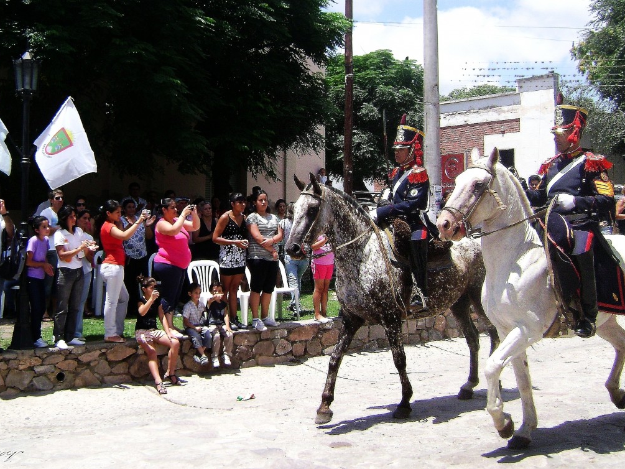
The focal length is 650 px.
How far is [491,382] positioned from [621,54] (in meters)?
27.0

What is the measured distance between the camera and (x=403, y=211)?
7.18m

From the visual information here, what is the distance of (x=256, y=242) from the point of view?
9.70m

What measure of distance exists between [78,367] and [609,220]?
6376 millimetres

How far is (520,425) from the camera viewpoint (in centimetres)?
652

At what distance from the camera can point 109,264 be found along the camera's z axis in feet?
28.8

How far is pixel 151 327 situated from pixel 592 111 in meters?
27.3

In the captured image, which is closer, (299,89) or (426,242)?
(426,242)

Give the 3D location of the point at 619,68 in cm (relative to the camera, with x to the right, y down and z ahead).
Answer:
(1351, -729, 2803)

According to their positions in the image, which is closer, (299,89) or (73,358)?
(73,358)

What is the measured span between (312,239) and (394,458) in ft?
7.79

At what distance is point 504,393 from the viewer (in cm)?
788

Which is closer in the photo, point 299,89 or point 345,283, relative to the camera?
point 345,283

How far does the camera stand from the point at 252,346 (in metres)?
9.34

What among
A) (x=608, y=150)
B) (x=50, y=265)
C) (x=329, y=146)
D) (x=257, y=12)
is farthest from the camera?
(x=329, y=146)

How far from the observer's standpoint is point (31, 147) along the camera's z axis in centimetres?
1360

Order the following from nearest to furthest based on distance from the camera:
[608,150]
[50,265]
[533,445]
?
[533,445] → [50,265] → [608,150]

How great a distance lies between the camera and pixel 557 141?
6.29m

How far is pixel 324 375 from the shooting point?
9.06m

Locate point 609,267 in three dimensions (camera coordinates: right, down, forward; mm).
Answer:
(2763, 310, 5938)

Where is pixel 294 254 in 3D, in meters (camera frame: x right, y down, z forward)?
(-0.18, 0.20, 6.66)

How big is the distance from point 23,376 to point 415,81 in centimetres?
3204

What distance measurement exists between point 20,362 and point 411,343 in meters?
5.94
